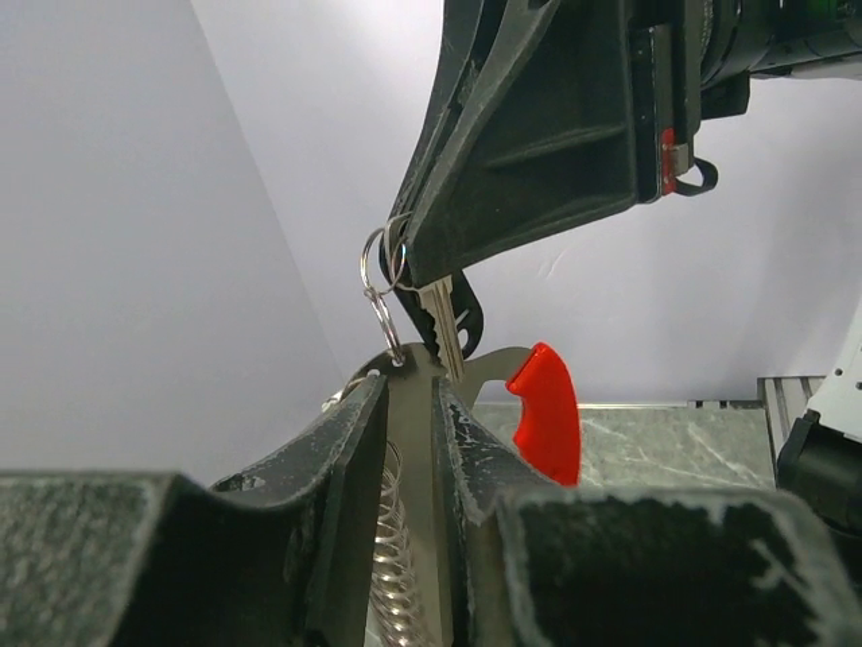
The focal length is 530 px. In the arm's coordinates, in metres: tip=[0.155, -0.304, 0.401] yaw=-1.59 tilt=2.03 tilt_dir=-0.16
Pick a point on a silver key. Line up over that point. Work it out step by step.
Silver key: pixel (435, 299)
Going straight down, the gripper lands at: (434, 393)
Gap right in the image: about 0.008 m
Gap up in the image: about 0.006 m
Image right, in the arm's axes = (cos(yaw), sin(yaw)) = (cos(-1.59), sin(-1.59)) = (-0.019, -1.000)
Image up, in the arm's axes = (-sin(yaw), cos(yaw)) = (1.000, -0.019)
Move = gap right * image right + gap up * image up = 0.008 * (-0.019, -1.000) + 0.006 * (1.000, -0.019) = (0.006, -0.008) m
New position = tip + move = (0.155, -0.304) + (0.006, -0.008) = (0.161, -0.312) m
Length of the move = sqrt(0.006^2 + (-0.008)^2) = 0.010 m
Lined up already (within 0.02 m)? 0.010 < 0.02, so yes
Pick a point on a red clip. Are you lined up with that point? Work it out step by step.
Red clip: pixel (548, 430)
Going straight down, the gripper lands at: (434, 393)
Gap right in the image: about 0.029 m
Gap up in the image: about 0.029 m, ignoring height (the point only appears below the landing spot because of the viewpoint)
Image right, in the arm's axes = (cos(yaw), sin(yaw)) = (cos(-1.59), sin(-1.59)) = (-0.019, -1.000)
Image up, in the arm's axes = (-sin(yaw), cos(yaw)) = (1.000, -0.019)
Move = gap right * image right + gap up * image up = 0.029 * (-0.019, -1.000) + 0.029 * (1.000, -0.019) = (0.028, -0.030) m
New position = tip + move = (0.155, -0.304) + (0.028, -0.030) = (0.183, -0.334) m
Length of the move = sqrt(0.028^2 + (-0.030)^2) = 0.041 m
Lined up (within 0.02 m)? 0.041 >= 0.02, so no
